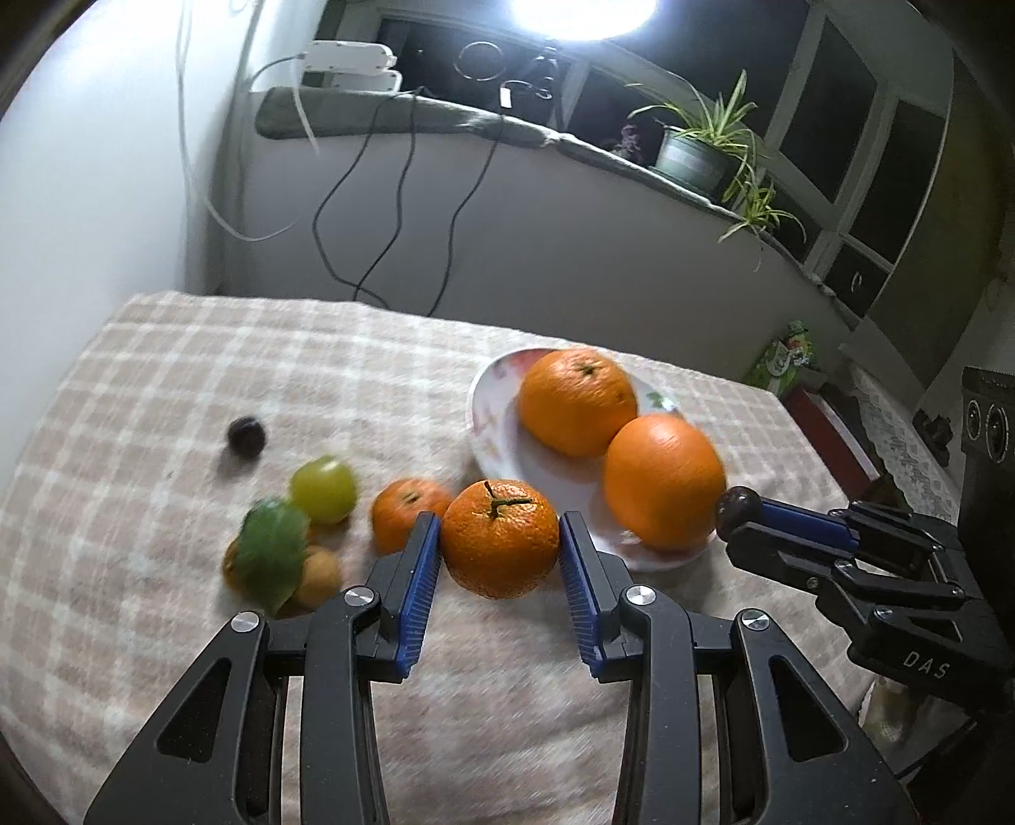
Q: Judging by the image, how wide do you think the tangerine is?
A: 0.034 m
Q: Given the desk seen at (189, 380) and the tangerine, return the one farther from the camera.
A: the desk
